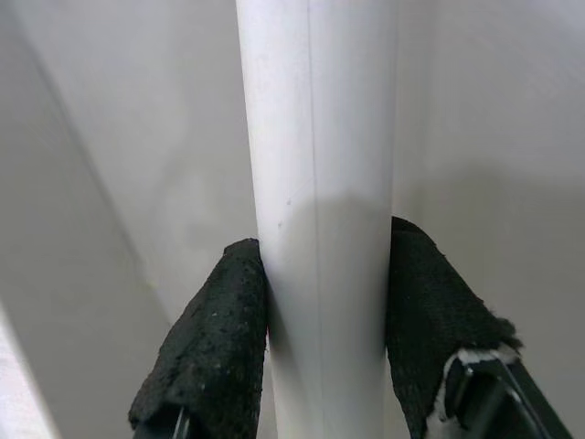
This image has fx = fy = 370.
The distance from the camera to the surface at 428,240 comes out to 77 millimetres.
Along the camera's viewing axis, the surface at 350,178 is 68 millimetres out.
In this image, the depth of the white table leg at 319,183 is roughly 68 millimetres.
The surface at 234,357 sits 60 millimetres from the camera.
Relative to the camera, the surface at 191,323 sits at a depth of 62 millimetres.
